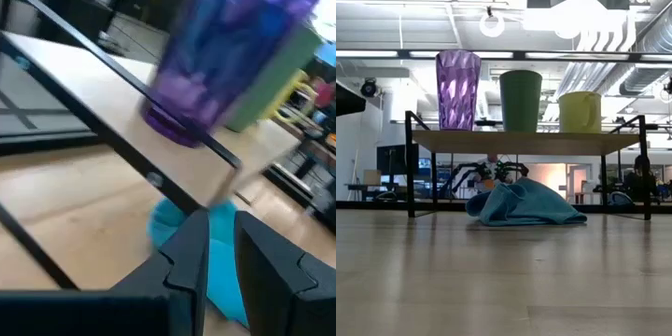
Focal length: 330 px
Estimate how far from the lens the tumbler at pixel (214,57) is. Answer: 224 millimeters
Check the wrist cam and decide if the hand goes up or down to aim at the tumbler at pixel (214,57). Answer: Up
